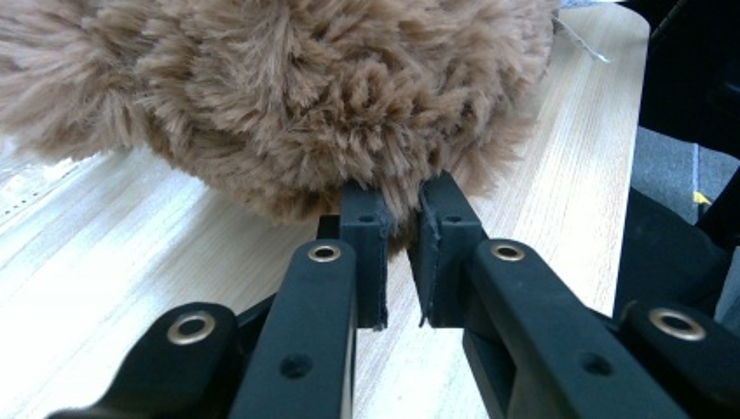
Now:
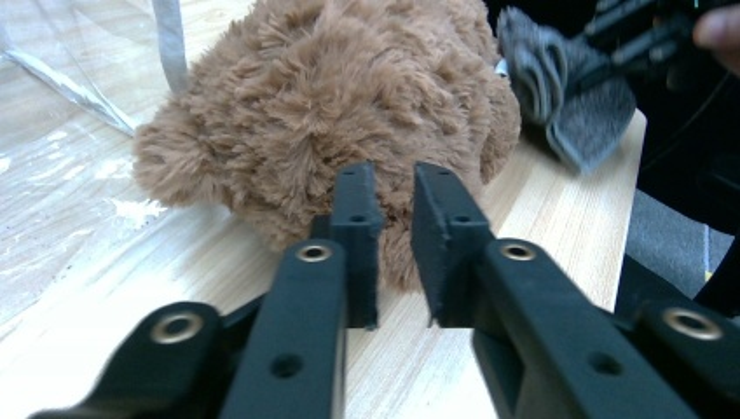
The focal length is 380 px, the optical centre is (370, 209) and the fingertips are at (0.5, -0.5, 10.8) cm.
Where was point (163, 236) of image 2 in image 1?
[69, 200]
